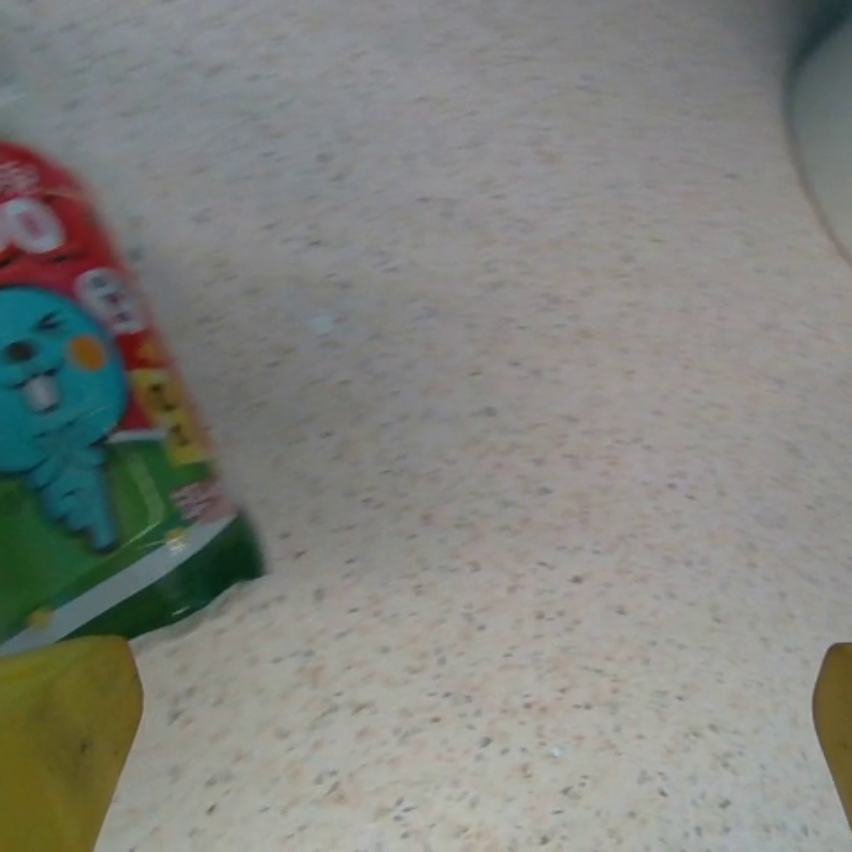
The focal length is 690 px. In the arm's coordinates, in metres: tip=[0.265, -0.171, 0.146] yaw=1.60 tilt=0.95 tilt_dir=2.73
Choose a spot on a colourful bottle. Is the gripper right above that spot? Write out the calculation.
Colourful bottle: pixel (48, 425)
Where the gripper would land: (239, 675)
Error right in the picture ≈ -0.059 m
Error up in the picture ≈ 0.049 m
Picture right, in the arm's axes = (cos(yaw), sin(yaw)) = (cos(1.60), sin(1.60)) = (-0.029, 1.000)
Picture up, in the arm's axes = (-sin(yaw), cos(yaw)) = (-1.000, -0.029)
Move = error right * picture right + error up * picture up = -0.059 * (-0.029, 1.000) + 0.049 * (-1.000, -0.029) = (-0.047, -0.060) m
Target = tip + move = (0.265, -0.171) + (-0.047, -0.060) = (0.218, -0.231) m
Distance to move = sqrt((-0.047)^2 + (-0.060)^2) = 0.076 m
Lined up (within 0.02 m)? 0.076 >= 0.02, so no
